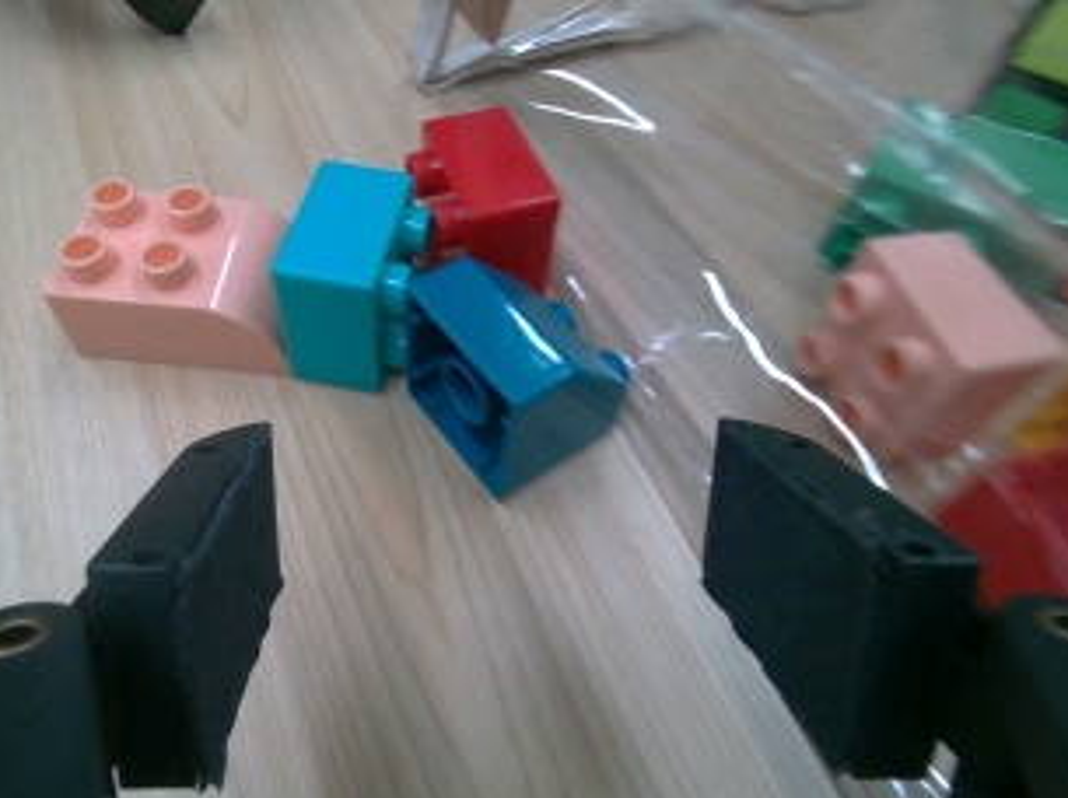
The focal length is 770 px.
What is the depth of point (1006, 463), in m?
0.12
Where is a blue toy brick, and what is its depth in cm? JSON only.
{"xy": [516, 390], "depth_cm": 12.0}
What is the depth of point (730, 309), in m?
0.17
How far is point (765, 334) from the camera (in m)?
0.17
